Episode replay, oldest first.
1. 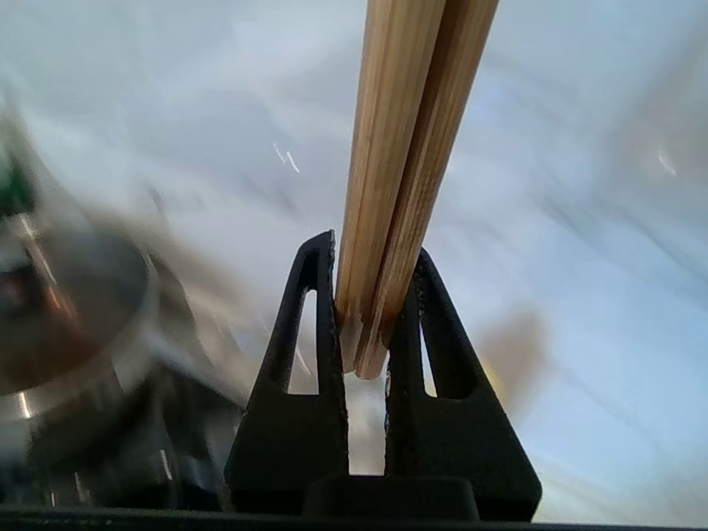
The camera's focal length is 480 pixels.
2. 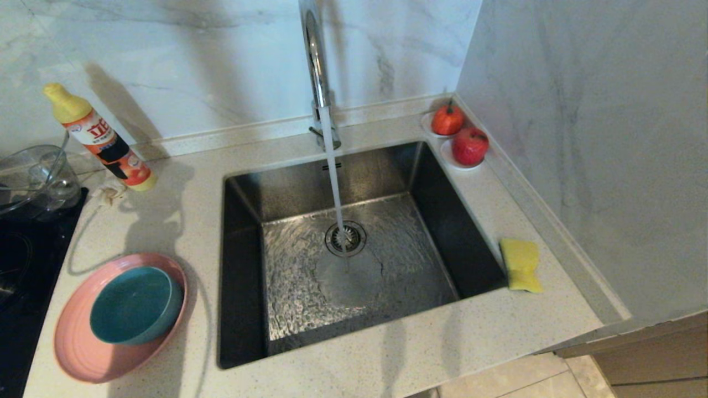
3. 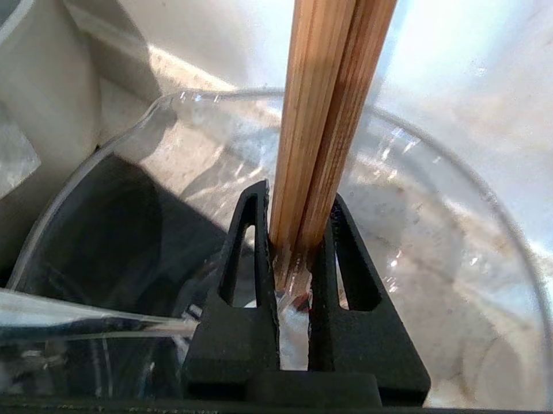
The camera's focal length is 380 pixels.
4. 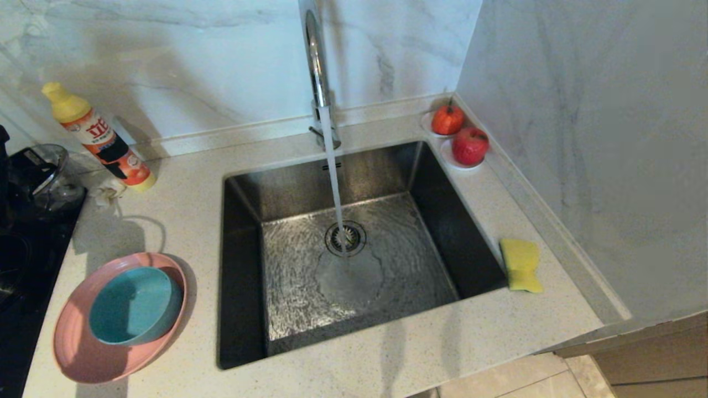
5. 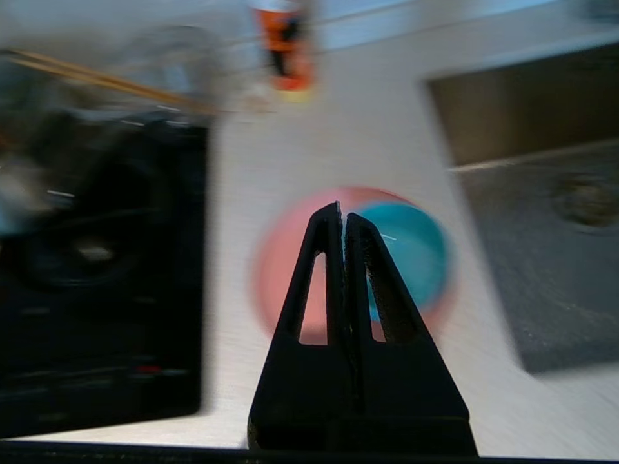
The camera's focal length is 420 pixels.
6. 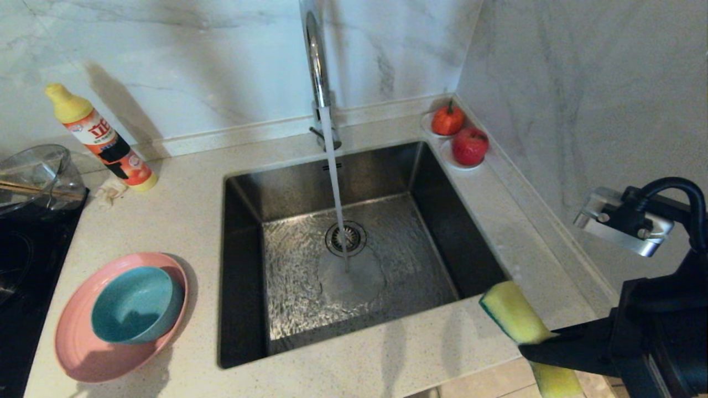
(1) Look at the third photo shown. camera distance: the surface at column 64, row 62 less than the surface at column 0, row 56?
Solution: No.
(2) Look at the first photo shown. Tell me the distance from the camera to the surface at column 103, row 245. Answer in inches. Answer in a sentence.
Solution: The depth of the surface at column 103, row 245 is 20.8 inches.
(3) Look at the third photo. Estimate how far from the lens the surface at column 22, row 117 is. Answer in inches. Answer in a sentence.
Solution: Looking through the camera, the surface at column 22, row 117 is about 6.2 inches away.
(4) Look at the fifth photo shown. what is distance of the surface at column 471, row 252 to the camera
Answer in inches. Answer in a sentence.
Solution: The depth of the surface at column 471, row 252 is 17.0 inches.
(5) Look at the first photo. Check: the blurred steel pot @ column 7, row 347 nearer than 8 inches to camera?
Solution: No.
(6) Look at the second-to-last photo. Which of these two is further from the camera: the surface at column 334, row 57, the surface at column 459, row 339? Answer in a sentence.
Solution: Comparing the surface at column 459, row 339 and the surface at column 334, row 57, the more distant object is the surface at column 334, row 57.
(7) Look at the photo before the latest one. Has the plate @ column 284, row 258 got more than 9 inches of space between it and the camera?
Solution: Yes.
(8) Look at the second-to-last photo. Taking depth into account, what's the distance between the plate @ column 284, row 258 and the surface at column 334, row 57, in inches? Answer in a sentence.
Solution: The straight-line distance between the plate @ column 284, row 258 and the surface at column 334, row 57 is 13.3 inches.
